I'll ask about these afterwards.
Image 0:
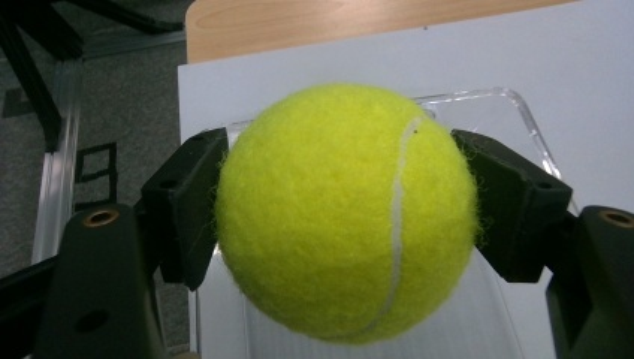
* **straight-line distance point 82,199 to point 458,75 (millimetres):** 1047
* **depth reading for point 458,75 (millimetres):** 248
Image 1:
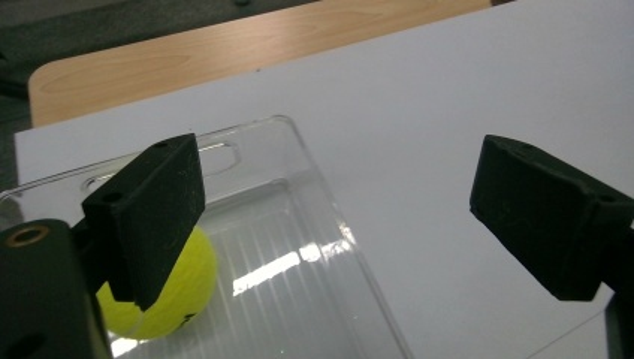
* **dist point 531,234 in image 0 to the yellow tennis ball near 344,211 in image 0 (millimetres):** 53
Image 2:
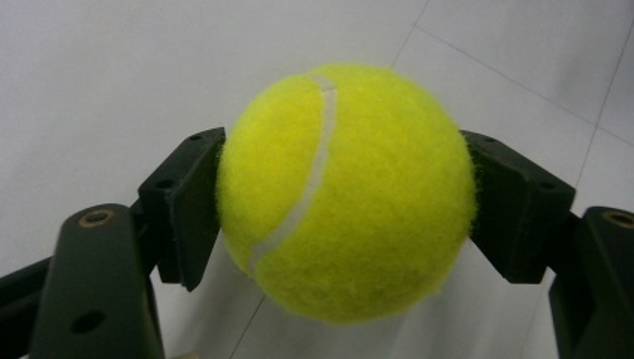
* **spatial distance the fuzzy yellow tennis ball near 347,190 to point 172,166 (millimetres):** 47
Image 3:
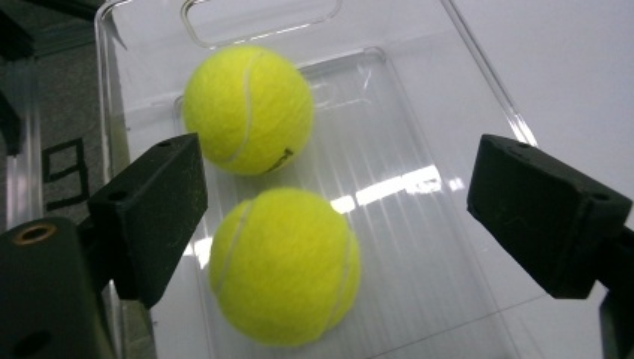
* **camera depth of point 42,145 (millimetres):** 964
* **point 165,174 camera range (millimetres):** 79
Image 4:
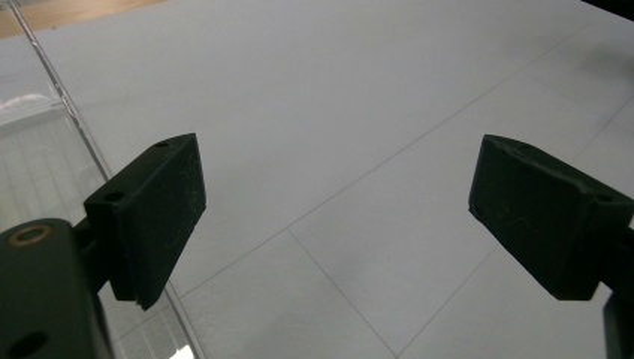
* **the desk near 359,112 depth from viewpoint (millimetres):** 270
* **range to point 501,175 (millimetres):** 85
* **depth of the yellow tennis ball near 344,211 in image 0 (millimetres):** 53
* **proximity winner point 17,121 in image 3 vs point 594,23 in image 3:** point 594,23 in image 3
